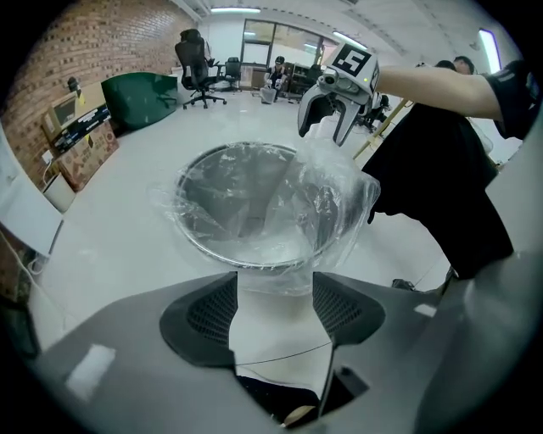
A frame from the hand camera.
Input: Depth comparison between the spot at (254, 127) and the spot at (168, 199): which is farther? Use a full sentence.
Output: Between the spot at (168, 199) and the spot at (254, 127), the one that lies farther from the camera is the spot at (254, 127).
Input: the depth at the spot at (331, 281)? (Unit: m) Use a full sentence.
Output: In this image, the depth of the spot at (331, 281) is roughly 0.073 m.
Input: Find the distance between the spot at (170, 222) and the camera. (Unit: m) Answer in a sentence.
Output: The distance from the camera to the spot at (170, 222) comes out to 0.420 m.
Input: Quick one: depth of the spot at (310, 322)? (Unit: m) Use a full sentence.
Output: The z-distance from the camera to the spot at (310, 322) is 0.315 m.
Input: By what amount is the spot at (200, 101) deeper than the spot at (243, 111)? (Unit: m) Use a full sentence.
Output: The additional distance from the camera to the spot at (200, 101), beyond the spot at (243, 111), is 0.299 m.
